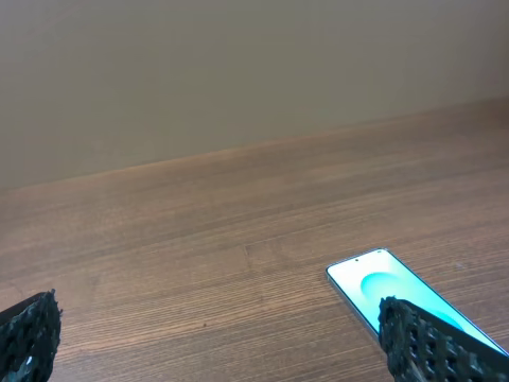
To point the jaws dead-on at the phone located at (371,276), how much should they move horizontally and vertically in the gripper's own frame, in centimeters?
Move the gripper 13.4 centimeters right and 13.8 centimeters down.
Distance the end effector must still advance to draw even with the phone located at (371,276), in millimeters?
The phone located at (371,276) is 181 millimeters ahead.
